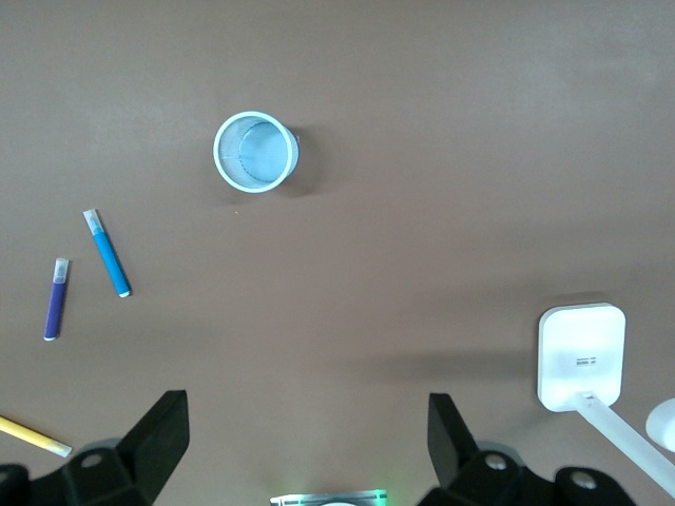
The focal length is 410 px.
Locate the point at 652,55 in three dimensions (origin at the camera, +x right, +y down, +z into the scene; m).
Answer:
(0.400, -0.255, 0.519)

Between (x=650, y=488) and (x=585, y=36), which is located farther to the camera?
(x=650, y=488)

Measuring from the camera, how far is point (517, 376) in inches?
24.69

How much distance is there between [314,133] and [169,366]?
1.371 ft

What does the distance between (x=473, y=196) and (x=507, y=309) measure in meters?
0.178

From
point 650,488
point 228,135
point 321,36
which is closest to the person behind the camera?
point 228,135

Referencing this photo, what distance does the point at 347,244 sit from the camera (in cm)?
58.3

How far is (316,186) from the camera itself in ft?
1.852

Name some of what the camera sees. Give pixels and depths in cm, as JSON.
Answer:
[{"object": "pale blue cup", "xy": [253, 153], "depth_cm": 55.1}]

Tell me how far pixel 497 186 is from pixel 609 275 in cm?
21.6

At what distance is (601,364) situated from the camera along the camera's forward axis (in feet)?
1.971

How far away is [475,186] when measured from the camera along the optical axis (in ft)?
1.839

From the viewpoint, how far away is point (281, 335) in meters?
0.617

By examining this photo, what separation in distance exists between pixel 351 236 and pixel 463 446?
47.3cm

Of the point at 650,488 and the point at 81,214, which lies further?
the point at 650,488

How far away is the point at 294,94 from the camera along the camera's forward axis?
0.537 metres

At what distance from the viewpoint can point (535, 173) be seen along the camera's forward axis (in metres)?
0.556

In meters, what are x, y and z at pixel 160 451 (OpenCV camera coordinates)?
(-0.056, 0.061, 0.126)
